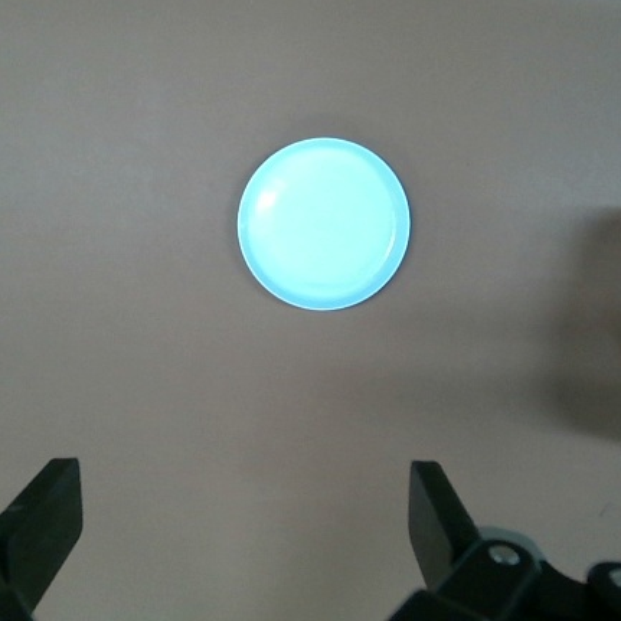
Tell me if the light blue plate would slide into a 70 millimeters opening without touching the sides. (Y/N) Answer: N.
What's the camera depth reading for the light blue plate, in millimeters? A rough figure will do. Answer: 614
